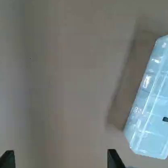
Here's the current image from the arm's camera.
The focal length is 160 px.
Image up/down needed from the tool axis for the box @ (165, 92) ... Up.
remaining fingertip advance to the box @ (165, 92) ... 311 millimeters.
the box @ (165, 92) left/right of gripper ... Right.
